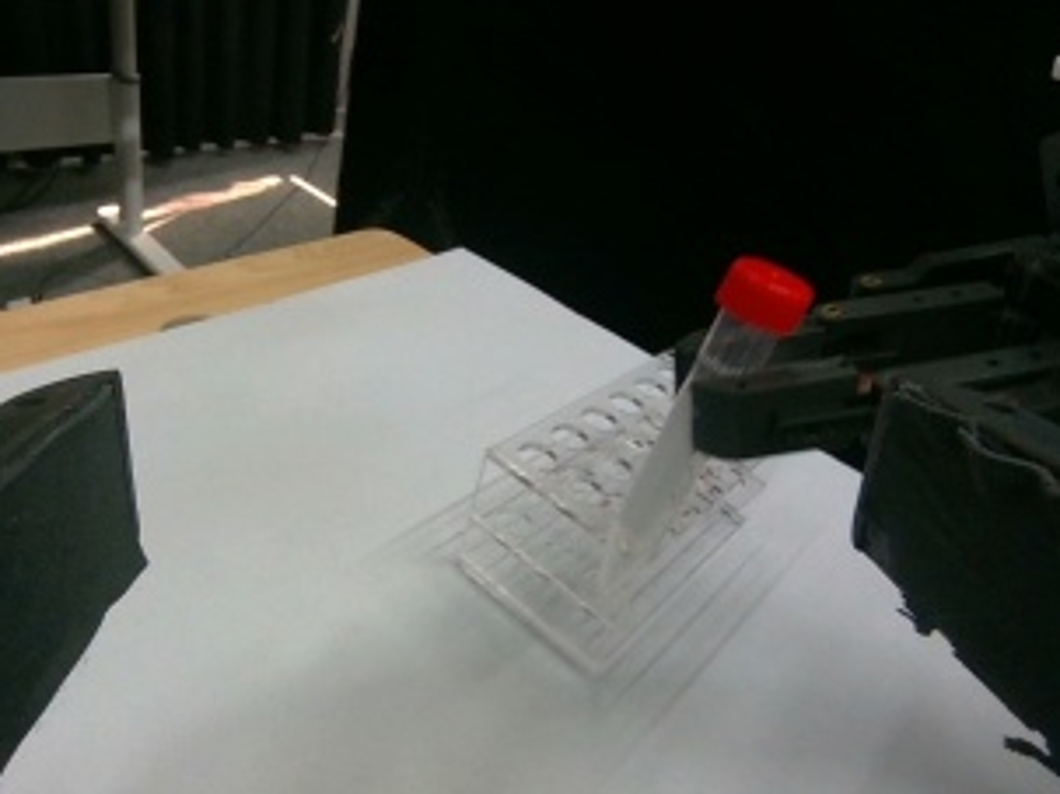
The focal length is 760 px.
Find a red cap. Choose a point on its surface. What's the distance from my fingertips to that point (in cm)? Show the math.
Where the fingertips would meet: pixel (493, 420), depth ≈ 11.2 cm
Red cap: pixel (764, 295), depth ≈ 18.5 cm
Forward = object depth - fingertip depth = 18.5 - 11.2 = 7.3 cm
Right of the fingertips ≈ 7.3 cm
Down from the fingertips ≈ -2.6 cm
Straight-line distance = sqrt(forward^2 + right^2 + down^2) = sqrt(7.3^2 + 7.3^2 + (-2.6)^2) = 10.6 cm
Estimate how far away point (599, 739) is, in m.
0.296
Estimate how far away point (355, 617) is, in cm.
32.5
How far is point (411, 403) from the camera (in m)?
0.461
